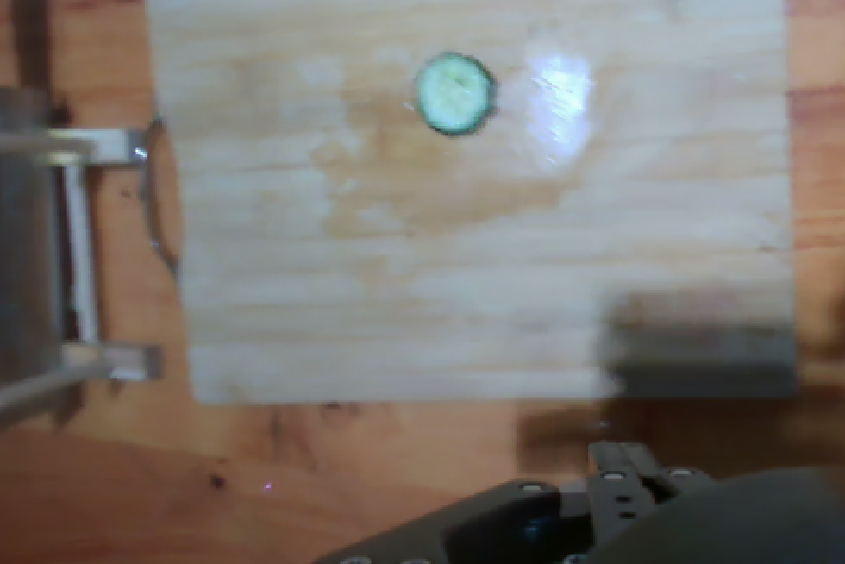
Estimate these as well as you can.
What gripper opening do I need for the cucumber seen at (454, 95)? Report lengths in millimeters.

Approximately 40mm

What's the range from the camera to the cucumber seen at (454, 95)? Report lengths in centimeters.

Approximately 39.3cm

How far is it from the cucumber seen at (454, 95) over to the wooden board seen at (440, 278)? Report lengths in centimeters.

Approximately 9.7cm

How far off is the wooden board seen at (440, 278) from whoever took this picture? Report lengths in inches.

Approximately 16.6in

